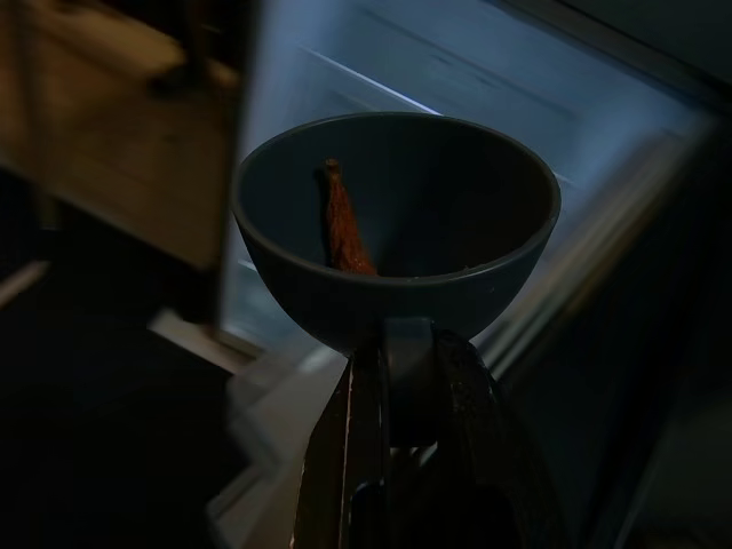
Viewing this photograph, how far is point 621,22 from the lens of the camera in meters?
0.390

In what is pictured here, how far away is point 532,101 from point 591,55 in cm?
6.4

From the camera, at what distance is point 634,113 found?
0.434 metres

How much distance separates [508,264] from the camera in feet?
0.340

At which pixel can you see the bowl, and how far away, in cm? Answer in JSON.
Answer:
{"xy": [396, 217], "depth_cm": 17.7}

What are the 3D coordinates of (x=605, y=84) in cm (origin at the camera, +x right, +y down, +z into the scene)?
(22.2, -17.2, 42.6)

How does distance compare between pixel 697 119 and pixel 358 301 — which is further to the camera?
pixel 697 119

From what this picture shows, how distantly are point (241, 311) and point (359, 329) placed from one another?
931mm

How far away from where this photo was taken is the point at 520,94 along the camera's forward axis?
1.523 feet

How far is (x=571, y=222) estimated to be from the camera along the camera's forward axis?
0.531 m

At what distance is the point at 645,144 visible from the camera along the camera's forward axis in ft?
1.470

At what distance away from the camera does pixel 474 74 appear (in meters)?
0.476

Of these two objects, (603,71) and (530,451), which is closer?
(530,451)

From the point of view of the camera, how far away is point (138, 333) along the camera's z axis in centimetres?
101.0

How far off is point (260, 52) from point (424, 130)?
49.7 cm

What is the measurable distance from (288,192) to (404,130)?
47 mm

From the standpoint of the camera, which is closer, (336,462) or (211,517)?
(336,462)

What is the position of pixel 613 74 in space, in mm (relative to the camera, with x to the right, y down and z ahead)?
(226, -177, 419)
